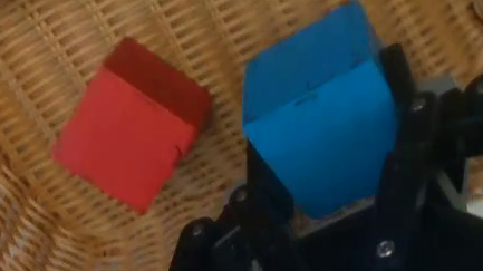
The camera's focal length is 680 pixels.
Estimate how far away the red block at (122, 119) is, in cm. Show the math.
True size: about 4.6 cm
Endpoints: (85, 94), (179, 158)
Size in pixels = sqrt((179 - 85)^2 + (158 - 94)^2) = 114 px
Depth = focal length * true size / size in pixels = 680 * 4.6 / 114 = 27.4 cm
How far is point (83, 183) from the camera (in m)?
0.359
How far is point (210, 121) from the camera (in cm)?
33.7
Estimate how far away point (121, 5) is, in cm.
31.4
